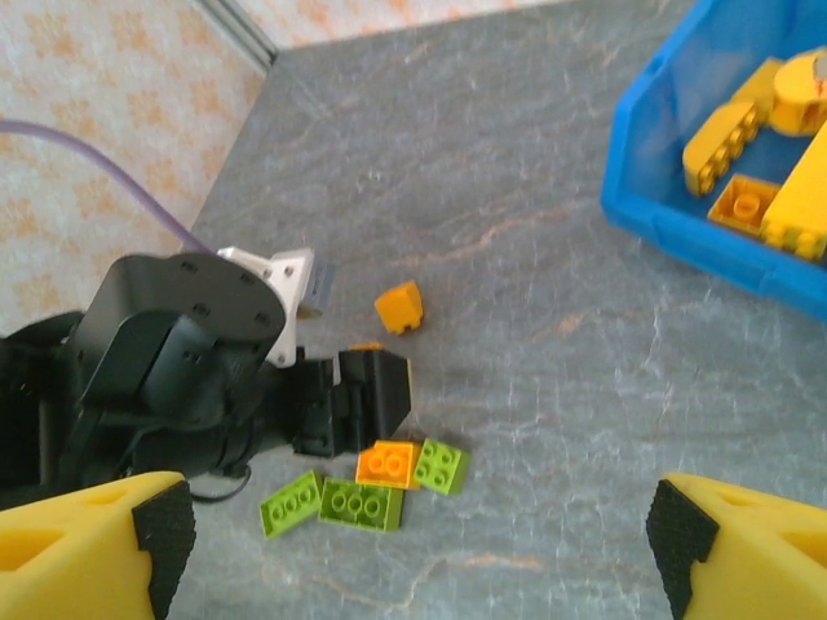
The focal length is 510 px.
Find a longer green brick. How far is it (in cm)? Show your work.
Position in the image: (354, 504)
Edge pixels: (358, 525), (364, 486)
Size in the image = √((364 − 358)² + (525 − 486)²) = 39 px
Actual size ≈ 3.0 cm
Depth = focal length × actual size ÷ size in the image = 510 × 3.0 ÷ 39 = 39.2 cm
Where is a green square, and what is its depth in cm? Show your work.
Position in the image: (297, 503)
Edge pixels: (281, 488), (301, 520)
Size in the image = √((301 − 281)² + (520 − 488)²) = 38 px
Actual size ≈ 3.4 cm
Depth = focal length × actual size ÷ size in the image = 510 × 3.4 ÷ 38 = 45.6 cm
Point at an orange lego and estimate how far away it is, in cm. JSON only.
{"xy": [389, 464], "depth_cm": 38.6}
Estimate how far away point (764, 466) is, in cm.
29.2
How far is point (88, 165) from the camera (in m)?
0.652
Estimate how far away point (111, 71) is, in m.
0.654
